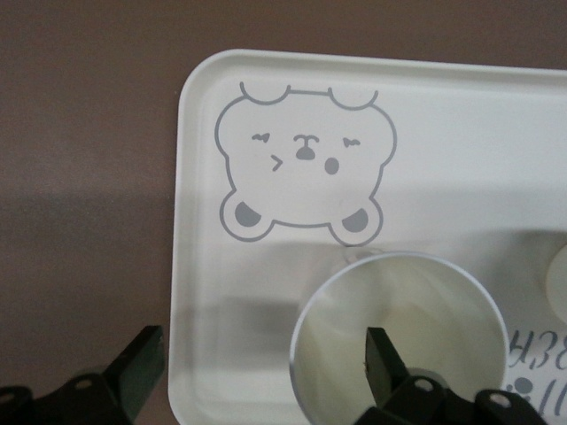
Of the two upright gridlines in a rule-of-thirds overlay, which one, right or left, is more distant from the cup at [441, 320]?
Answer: Left.
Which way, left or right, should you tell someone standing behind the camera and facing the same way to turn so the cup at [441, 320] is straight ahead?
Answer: Right.
